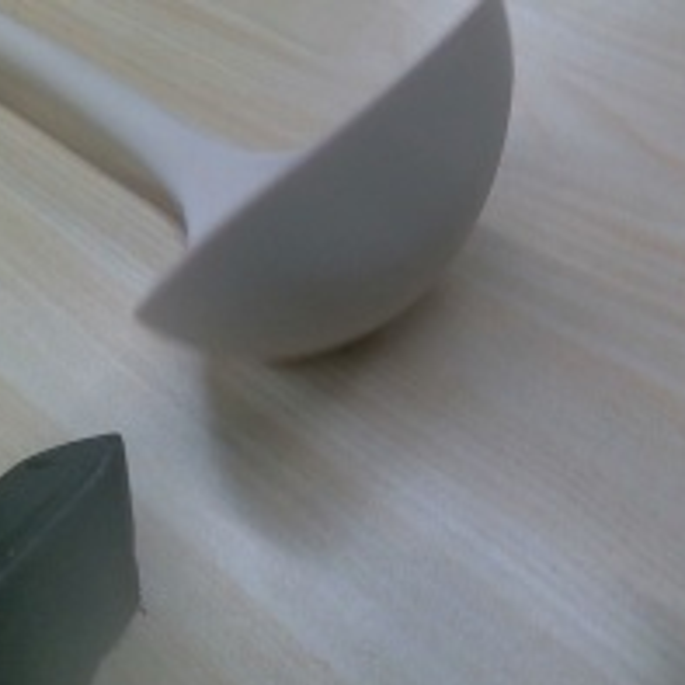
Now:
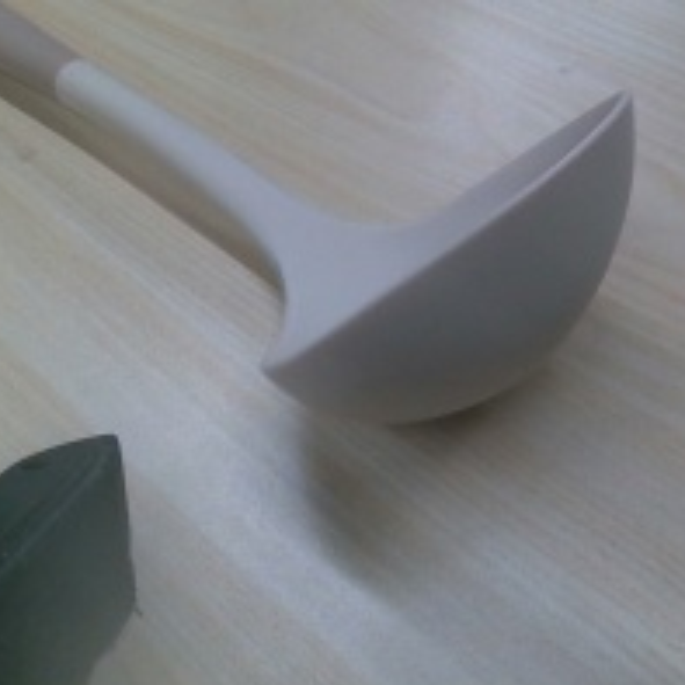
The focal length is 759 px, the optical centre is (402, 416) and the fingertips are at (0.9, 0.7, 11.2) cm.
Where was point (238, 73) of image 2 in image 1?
[150, 13]
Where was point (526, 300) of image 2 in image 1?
[404, 204]
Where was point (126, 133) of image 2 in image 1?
[33, 77]
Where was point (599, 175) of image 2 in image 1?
[472, 73]
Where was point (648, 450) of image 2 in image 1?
[557, 368]
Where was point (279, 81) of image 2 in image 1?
[194, 21]
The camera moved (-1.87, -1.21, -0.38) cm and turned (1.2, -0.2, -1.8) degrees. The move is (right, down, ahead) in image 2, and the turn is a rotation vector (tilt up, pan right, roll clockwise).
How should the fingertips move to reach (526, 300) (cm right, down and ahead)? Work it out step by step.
In image 1: (404, 204)
Lens distortion: small
Without the rotation = (404, 204) rotated by (-1.2, 0.2, 1.8) degrees = (413, 221)
Shift in x = 413 - 526 = -113 px
Pixels from centre = 413 - 402 = 11 px
Depth = (focal length · move right - pixels from centre · move ahead) / shift = (759 · (-1.87) - 11 · (-0.38)) / (-113) = (-1419.33 - (-4.18)) / (-113) = -1415.15 / (-113) = 12.5 cm
Right of the camera = (x - centre x) · depth / focal length = (526 - 402) · 12.5 / 759 = 2.0 cm
Down from the camera = (y - centre y) · depth / focal length = (300 - 416) · 12.5 / 759 = -1.9 cm
Offset = (right, down, depth) - fingertips = (2.0, -1.9, 12.5) - (0.9, 0.7, 11.2) = (1.1, -2.6, 1.3) cm
Between the fingers? no
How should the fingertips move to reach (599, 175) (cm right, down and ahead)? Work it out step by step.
In image 1: (472, 73)
Lens distortion: small
Without the rotation = (472, 73) rotated by (-1.2, 0.2, 1.8) degrees = (484, 94)
Shift in x = 484 - 599 = -115 px
Pixels from centre = 484 - 402 = 82 px
Depth = (focal length · move right - pixels from centre · move ahead) / shift = (759 · (-1.87) - 82 · (-0.38)) / (-115) = (-1419.33 - (-31.16)) / (-115) = -1388.17 / (-115) = 12.1 cm
Right of the camera = (x - centre x) · depth / focal length = (599 - 402) · 12.1 / 759 = 3.1 cm
Down from the camera = (y - centre y) · depth / focal length = (175 - 416) · 12.1 / 759 = -3.8 cm
Offset = (right, down, depth) - fingertips = (3.1, -3.8, 12.1) - (0.9, 0.7, 11.2) = (2.2, -4.5, 0.9) cm
Between the fingers? no
